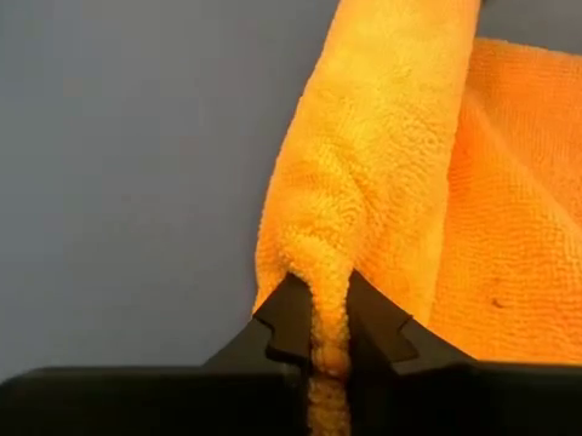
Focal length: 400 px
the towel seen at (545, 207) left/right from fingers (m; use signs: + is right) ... 0.069
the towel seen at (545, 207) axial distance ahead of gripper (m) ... 0.016
